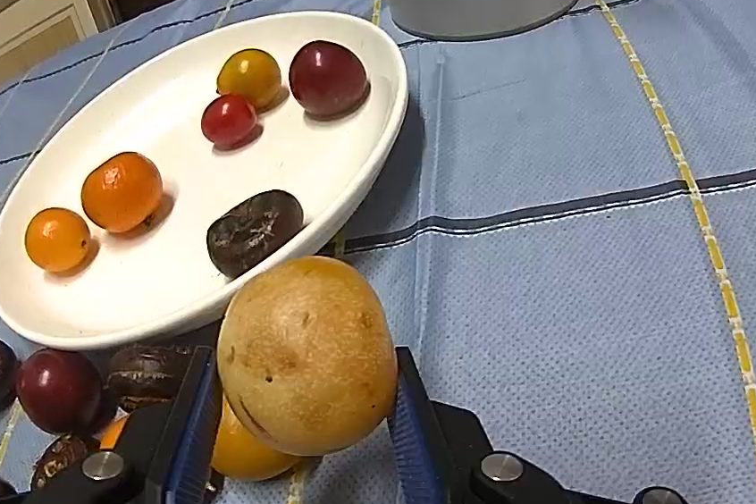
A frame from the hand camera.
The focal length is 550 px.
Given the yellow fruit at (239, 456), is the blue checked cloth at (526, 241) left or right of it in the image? right
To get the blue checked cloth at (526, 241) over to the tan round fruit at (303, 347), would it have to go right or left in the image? left
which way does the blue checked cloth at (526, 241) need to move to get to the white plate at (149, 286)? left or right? left
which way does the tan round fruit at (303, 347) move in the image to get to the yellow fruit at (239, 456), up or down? down
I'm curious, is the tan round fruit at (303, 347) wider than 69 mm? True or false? false
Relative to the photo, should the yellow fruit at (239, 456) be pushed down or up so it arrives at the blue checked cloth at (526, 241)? up
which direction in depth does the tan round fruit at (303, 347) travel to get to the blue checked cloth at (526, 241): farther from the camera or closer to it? farther
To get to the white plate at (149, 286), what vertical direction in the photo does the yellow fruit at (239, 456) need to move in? up
